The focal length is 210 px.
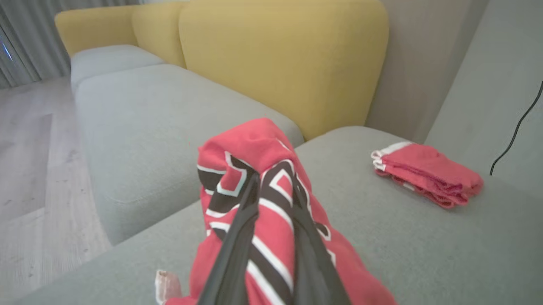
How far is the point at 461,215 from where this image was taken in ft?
1.042

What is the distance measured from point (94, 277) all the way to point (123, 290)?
6.1 centimetres

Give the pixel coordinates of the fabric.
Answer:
(254,148)

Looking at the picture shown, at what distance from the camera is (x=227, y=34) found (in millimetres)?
854

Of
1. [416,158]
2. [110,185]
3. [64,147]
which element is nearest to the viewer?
[416,158]

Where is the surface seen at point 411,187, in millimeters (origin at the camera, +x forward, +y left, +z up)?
(361, -248, -47)

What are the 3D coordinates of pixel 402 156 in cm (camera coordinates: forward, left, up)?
(37.6, -24.1, 0.8)

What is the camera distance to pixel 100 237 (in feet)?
2.308

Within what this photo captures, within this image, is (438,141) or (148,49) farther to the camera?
(148,49)

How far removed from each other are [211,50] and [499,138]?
1.254 meters

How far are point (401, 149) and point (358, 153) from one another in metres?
0.084

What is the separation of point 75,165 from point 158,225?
1.082 meters

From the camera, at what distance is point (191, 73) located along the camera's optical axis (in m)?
1.052

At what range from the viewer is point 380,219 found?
306 millimetres

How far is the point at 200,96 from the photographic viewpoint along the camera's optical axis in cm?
76.0

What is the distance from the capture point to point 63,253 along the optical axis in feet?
2.134

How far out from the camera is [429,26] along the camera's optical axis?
1.960 feet

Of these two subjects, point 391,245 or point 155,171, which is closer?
point 391,245
